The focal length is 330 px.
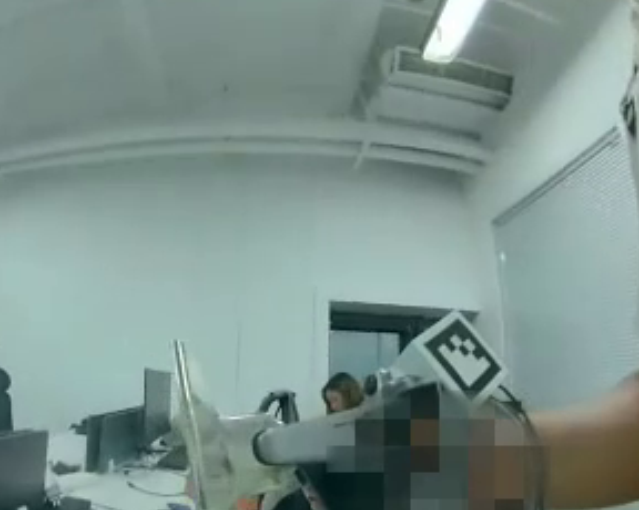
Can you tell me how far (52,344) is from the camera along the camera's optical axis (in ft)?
6.143

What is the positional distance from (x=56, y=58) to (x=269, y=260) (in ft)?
7.271

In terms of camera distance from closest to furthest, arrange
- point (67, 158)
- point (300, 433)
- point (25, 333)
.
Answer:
point (300, 433) → point (25, 333) → point (67, 158)

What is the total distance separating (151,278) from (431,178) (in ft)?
7.847

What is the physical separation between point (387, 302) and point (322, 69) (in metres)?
1.813

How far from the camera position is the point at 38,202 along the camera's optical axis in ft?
7.404

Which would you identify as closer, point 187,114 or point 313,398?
point 313,398

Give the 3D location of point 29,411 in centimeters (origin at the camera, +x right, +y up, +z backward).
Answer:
(-209.1, -108.9, -164.2)

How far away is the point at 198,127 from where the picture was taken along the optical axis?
226.8cm

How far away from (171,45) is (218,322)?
2069 millimetres

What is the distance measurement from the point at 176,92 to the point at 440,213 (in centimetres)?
231.2

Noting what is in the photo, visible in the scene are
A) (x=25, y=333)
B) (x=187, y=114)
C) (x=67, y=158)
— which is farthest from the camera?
(x=187, y=114)

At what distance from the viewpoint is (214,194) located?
2.576m

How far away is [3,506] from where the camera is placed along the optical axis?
0.356 metres

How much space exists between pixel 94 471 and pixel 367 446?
122.3 cm

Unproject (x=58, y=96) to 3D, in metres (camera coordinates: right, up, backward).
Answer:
(-1.942, 1.483, -2.216)

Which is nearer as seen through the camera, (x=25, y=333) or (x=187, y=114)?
(x=25, y=333)

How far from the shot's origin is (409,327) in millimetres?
2791

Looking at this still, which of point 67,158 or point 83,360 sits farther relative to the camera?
point 67,158

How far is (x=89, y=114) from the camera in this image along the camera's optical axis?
2.495m

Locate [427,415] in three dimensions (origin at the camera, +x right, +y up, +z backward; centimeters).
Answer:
(7.8, -10.1, -21.9)

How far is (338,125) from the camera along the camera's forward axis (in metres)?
2.469

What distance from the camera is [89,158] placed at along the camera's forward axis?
216.5 cm
